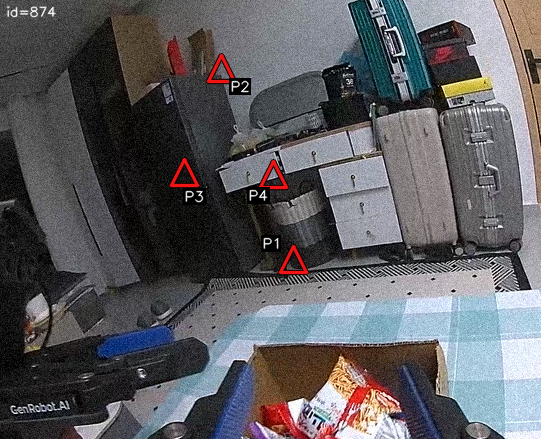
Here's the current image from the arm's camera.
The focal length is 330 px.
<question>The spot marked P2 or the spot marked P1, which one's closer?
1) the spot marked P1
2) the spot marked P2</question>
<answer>1)</answer>
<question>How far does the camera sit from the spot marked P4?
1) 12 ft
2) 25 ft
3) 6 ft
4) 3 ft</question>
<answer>3)</answer>
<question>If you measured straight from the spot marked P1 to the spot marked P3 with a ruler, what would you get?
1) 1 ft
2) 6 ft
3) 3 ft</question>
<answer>3)</answer>
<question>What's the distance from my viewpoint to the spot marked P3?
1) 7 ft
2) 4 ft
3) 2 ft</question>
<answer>1)</answer>
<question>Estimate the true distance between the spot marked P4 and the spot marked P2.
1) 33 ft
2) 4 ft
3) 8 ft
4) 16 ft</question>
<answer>2)</answer>
